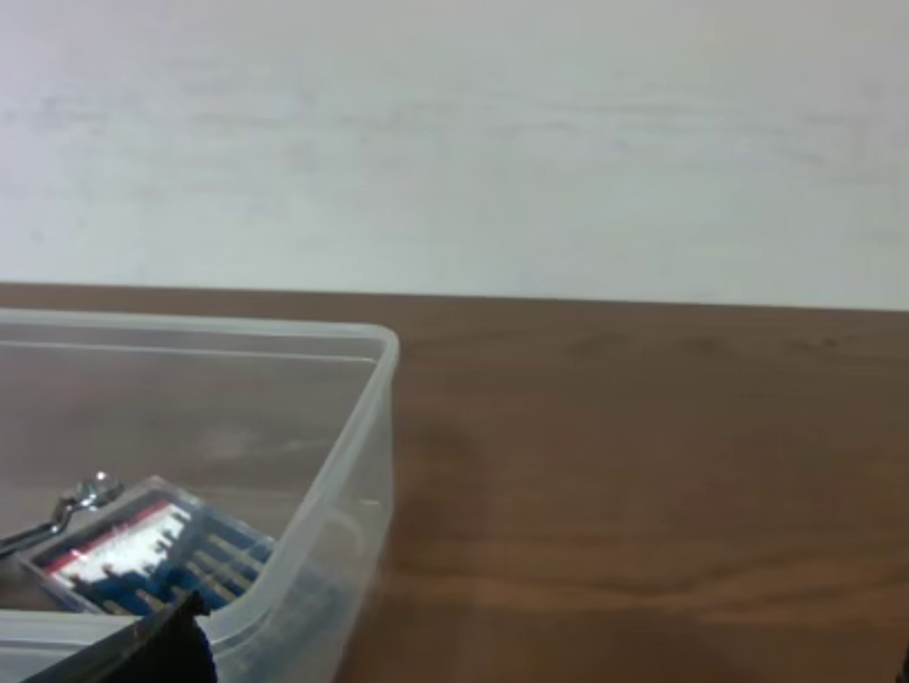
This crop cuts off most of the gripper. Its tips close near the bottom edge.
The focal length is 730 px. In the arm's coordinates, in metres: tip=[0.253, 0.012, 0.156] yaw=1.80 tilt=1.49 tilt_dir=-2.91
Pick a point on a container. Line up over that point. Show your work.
Container: at (3, 401)
Where the gripper would land: below the image
Offset right in the image ≈ -0.276 m
Offset up in the image ≈ 0.244 m
Image right, in the arm's axes = (cos(yaw), sin(yaw)) = (cos(1.80), sin(1.80)) = (-0.227, 0.974)
Image up, in the arm's axes = (-sin(yaw), cos(yaw)) = (-0.974, -0.227)
Move = offset right × image right + offset up × image up = -0.276 × (-0.227, 0.974) + 0.244 × (-0.974, -0.227) = (-0.175, -0.324) m
Target = tip + move = (0.253, 0.012) + (-0.175, -0.324) = (0.078, -0.312) m
Length of the move = √((-0.175)² + (-0.324)²) = 0.368 m
Lined up before moving (within 0.02 m)? 0.368 ≥ 0.02, so no
